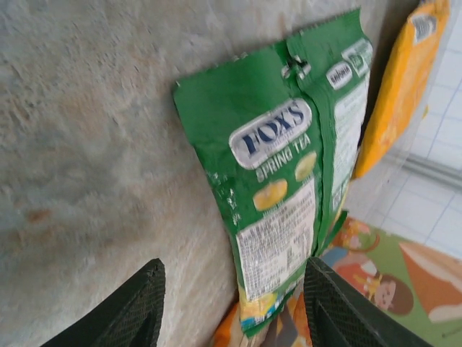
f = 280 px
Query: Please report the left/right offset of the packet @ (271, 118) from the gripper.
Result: right by 1.3 cm
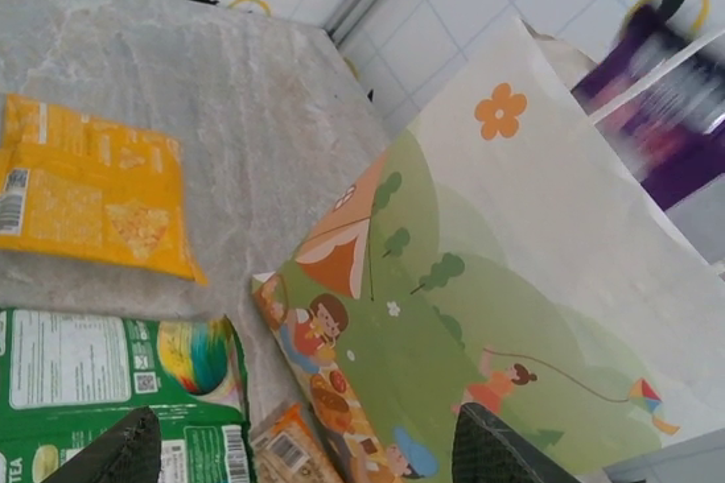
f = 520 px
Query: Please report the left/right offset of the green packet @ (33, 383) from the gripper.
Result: left by 13.7 cm
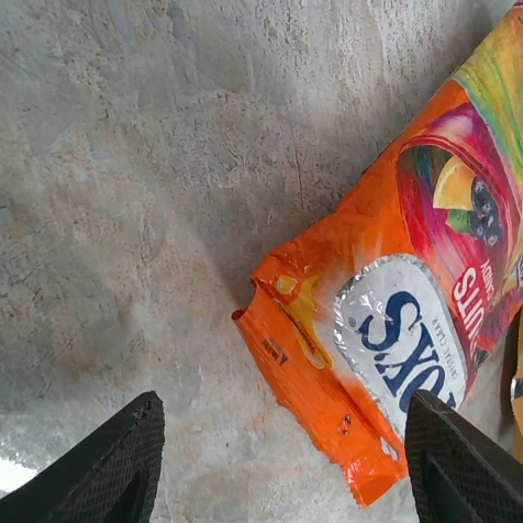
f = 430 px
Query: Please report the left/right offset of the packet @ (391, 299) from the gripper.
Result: right by 2.9 cm
